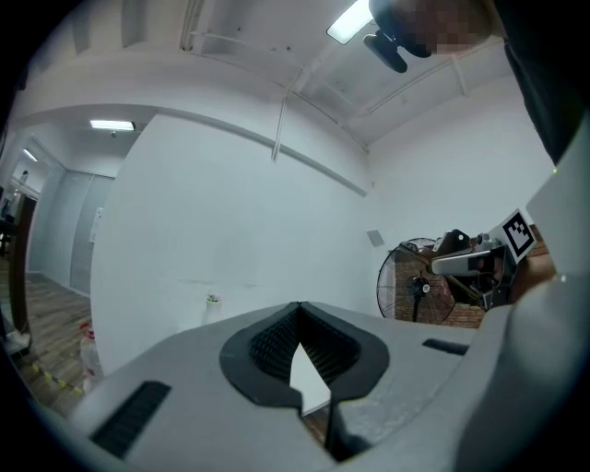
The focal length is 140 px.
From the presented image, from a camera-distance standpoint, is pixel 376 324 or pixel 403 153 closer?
pixel 376 324

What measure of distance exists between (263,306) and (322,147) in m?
1.550

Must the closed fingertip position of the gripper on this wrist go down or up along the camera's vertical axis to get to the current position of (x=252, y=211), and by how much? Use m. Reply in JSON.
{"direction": "up", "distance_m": 0.210}

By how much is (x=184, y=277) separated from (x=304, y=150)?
1352mm

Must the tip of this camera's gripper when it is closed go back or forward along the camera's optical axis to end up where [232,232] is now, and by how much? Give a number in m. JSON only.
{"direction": "forward", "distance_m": 0.701}

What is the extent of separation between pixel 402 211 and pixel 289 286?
146.8 cm

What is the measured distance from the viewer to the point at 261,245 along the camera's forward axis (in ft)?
2.919

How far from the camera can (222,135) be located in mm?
858

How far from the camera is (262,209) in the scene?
93.5 cm

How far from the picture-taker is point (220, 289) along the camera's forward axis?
2.353 feet

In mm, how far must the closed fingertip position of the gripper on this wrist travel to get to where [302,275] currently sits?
929

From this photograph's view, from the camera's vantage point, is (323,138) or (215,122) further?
(323,138)

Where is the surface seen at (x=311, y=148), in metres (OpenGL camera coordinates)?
(0.153, 0.845, -1.231)

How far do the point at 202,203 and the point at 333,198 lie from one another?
44.16 inches

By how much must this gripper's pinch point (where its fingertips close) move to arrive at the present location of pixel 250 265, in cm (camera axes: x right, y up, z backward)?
(-28.8, -13.3, -72.1)

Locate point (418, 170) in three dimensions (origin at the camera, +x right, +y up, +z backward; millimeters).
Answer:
(1453, 766, -1229)

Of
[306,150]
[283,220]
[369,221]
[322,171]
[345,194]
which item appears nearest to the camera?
[283,220]

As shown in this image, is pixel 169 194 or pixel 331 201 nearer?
pixel 169 194

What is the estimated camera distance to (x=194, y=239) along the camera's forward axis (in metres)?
0.693

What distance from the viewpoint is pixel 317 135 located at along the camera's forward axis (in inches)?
52.35

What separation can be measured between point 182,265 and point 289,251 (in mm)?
680

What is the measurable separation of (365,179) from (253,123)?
1.484 meters

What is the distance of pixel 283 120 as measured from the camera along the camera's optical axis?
1125mm

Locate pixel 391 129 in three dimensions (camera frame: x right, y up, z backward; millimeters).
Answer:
(1460, 1611, -1565)

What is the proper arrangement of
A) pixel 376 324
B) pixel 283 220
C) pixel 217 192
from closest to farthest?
pixel 376 324 < pixel 217 192 < pixel 283 220

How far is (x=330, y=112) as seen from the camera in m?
1.533

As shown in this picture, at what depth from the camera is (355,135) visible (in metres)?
1.744
